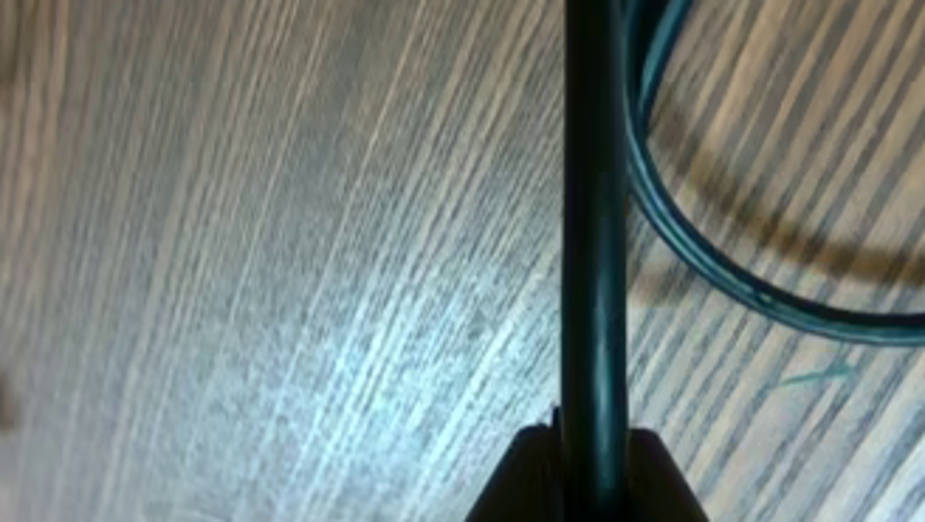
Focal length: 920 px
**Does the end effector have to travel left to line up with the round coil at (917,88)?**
No.

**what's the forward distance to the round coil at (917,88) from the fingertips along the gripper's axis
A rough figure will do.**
7 cm.

